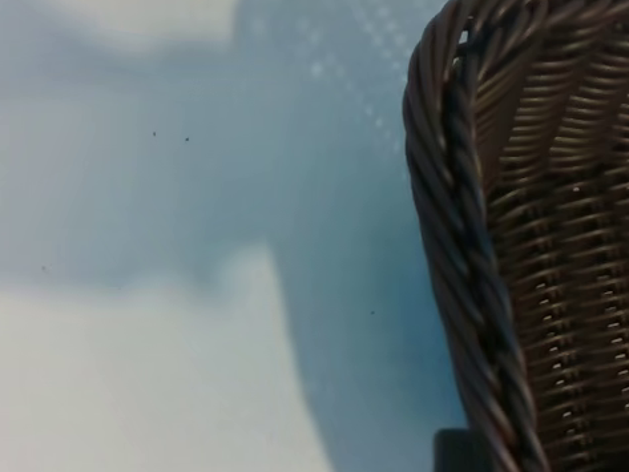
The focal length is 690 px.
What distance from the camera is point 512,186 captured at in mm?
159

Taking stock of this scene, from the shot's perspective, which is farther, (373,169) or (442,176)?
(373,169)

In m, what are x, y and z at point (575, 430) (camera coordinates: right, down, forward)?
(0.062, 0.046, 0.159)

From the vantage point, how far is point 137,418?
0.150 metres

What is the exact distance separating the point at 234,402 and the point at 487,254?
0.069 metres

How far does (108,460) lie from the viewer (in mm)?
148

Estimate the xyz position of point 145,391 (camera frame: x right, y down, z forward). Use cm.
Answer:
(-3.6, 3.3, 15.0)

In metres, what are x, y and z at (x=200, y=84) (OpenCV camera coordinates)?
(-0.025, -0.033, 0.154)

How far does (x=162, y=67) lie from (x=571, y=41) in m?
0.085

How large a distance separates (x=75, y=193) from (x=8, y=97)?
0.023 m

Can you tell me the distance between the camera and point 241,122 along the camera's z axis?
0.511ft

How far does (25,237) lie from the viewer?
0.481 feet

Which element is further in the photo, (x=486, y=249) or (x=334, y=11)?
(x=334, y=11)

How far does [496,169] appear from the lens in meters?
0.156

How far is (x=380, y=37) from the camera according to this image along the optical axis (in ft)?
0.534

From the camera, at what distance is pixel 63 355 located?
0.483 ft

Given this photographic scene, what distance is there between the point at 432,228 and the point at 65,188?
3.09 inches

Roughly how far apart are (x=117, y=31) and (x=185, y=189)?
0.119 ft

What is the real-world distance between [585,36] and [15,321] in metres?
0.127

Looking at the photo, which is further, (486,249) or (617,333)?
(617,333)

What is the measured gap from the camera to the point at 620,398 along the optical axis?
0.528 feet
